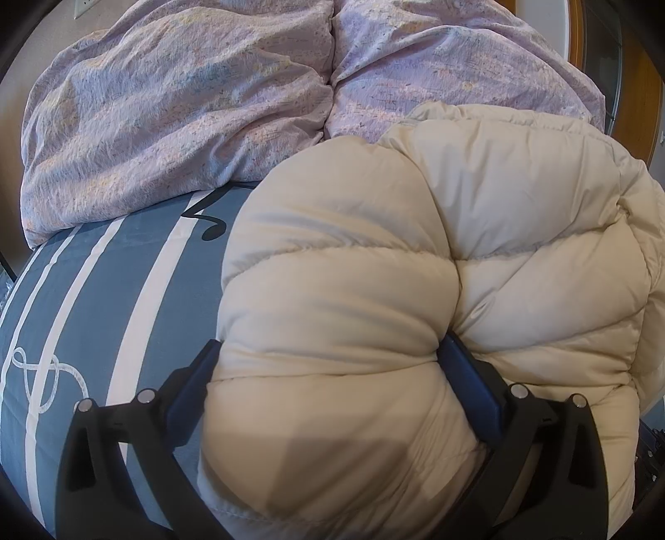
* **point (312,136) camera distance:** 26.6cm
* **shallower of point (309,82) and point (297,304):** point (297,304)
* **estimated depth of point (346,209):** 9.1cm
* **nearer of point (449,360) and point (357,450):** point (357,450)
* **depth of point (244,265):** 9.7cm
